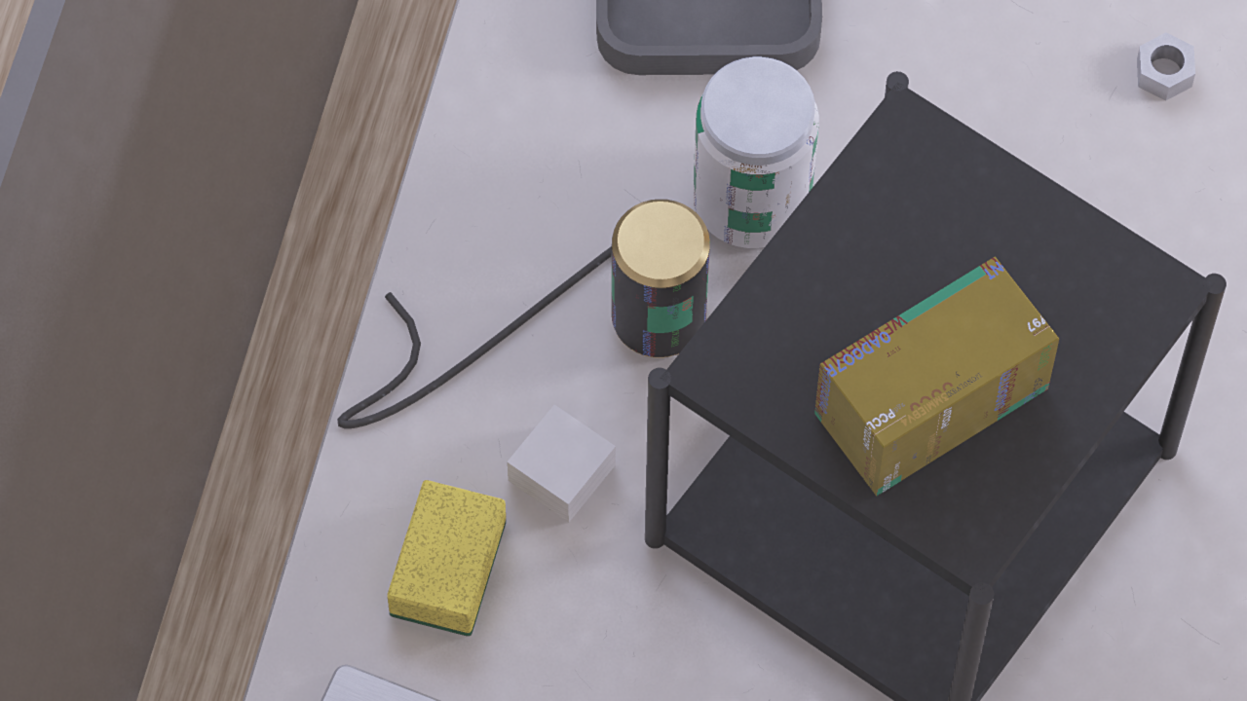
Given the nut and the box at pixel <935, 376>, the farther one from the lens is the nut.
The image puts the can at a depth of 2.95 m.
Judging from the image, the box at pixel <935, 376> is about 0.15 m long.
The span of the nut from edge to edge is 0.04 m.
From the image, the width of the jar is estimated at 0.08 m.
